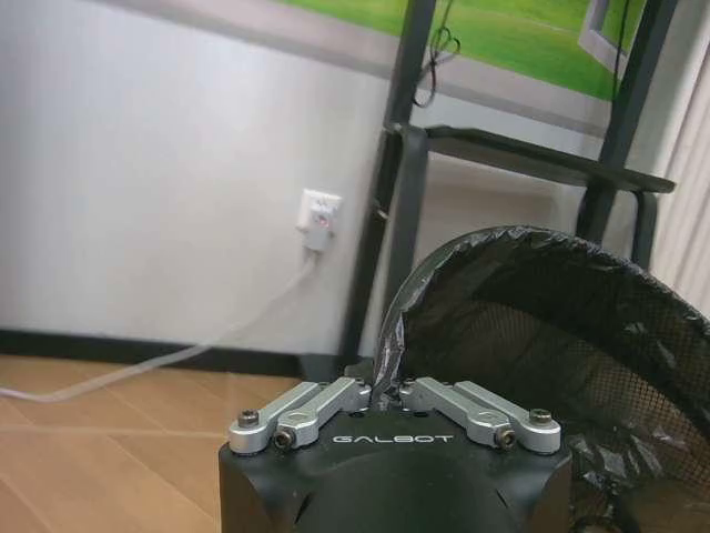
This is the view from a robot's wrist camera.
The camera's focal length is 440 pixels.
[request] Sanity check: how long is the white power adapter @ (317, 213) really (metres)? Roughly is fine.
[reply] 0.13 metres
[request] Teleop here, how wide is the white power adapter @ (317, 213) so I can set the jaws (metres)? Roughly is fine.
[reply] 0.08 metres
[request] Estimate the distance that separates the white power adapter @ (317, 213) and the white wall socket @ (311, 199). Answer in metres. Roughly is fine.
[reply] 0.03 metres
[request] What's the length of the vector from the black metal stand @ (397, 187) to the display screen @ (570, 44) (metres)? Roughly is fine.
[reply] 0.58 metres
